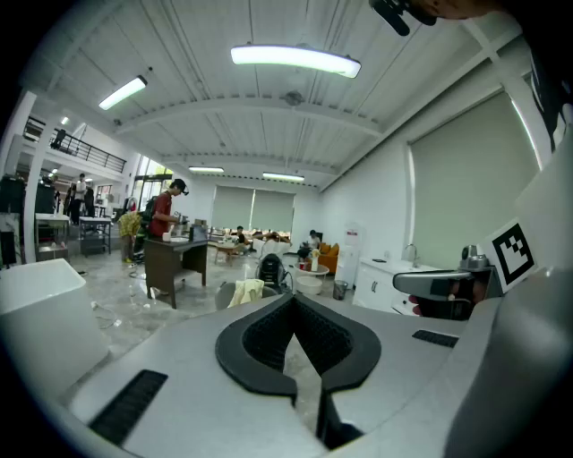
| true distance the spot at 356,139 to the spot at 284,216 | 3.18 meters |
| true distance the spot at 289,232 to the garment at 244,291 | 4.20 meters |
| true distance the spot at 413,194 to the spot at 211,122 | 3.49 meters |
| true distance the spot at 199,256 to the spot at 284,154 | 2.89 meters |
